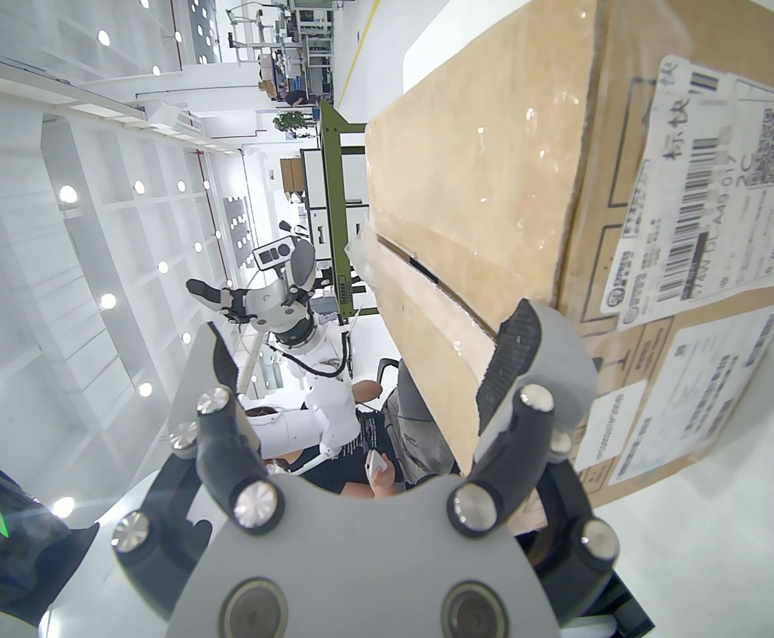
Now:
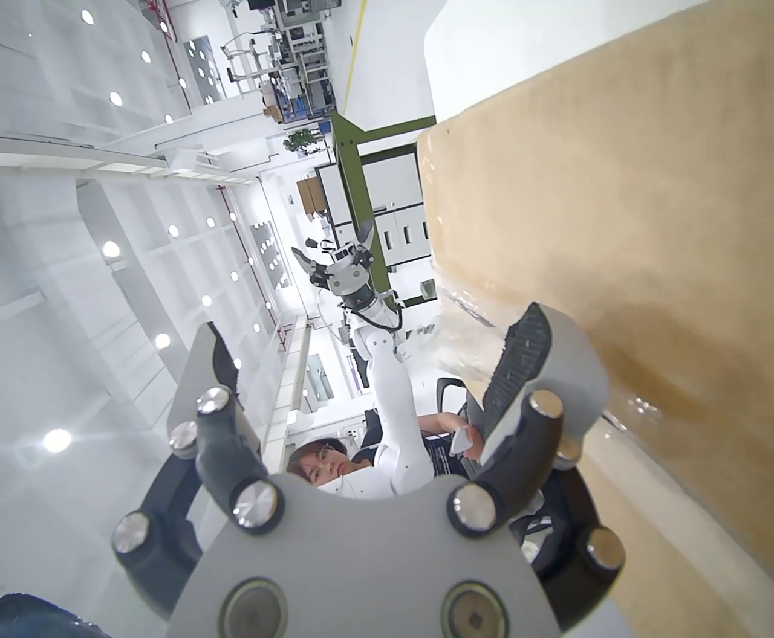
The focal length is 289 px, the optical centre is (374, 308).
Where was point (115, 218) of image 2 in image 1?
[78, 162]
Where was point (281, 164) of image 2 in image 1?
[267, 141]
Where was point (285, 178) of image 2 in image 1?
[269, 155]
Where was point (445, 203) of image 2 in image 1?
[378, 172]
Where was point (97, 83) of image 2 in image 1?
[88, 18]
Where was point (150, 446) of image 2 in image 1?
[77, 410]
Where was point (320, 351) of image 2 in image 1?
hidden
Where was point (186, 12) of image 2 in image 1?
out of view
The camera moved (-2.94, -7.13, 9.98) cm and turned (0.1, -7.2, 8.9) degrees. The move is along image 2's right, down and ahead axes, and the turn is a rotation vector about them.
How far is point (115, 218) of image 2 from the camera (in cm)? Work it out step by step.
Same point in image 1: (78, 162)
Lens distortion: too large to triangulate
Estimated depth ≈ 411.1 cm
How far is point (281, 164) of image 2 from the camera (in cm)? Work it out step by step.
Same point in image 1: (267, 141)
Lens distortion: small
Without the rotation = (267, 141) rotated by (-0.1, 7.2, -8.9) degrees = (284, 164)
Disparity in x = 284 − 281 = 3 px, too small to triangulate
Estimated depth ≈ 612.6 cm
